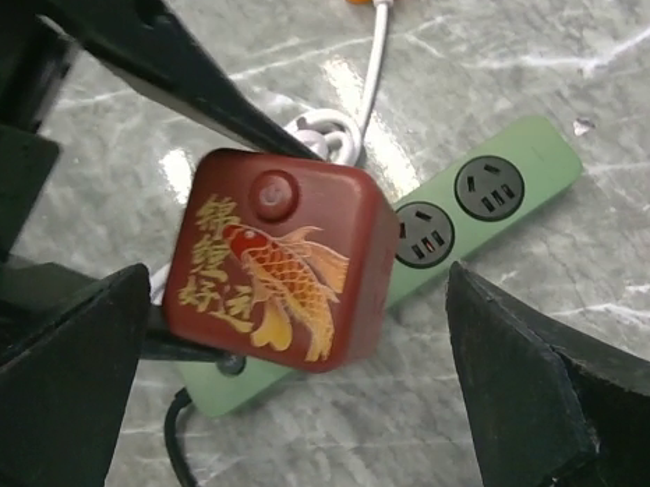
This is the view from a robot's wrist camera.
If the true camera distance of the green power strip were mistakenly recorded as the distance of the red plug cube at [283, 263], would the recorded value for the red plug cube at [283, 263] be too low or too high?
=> too high
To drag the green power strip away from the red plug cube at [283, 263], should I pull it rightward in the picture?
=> yes
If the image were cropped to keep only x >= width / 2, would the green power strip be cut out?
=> no
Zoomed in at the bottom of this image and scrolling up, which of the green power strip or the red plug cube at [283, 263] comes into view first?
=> the red plug cube
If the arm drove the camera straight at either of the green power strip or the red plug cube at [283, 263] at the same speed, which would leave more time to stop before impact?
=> the green power strip
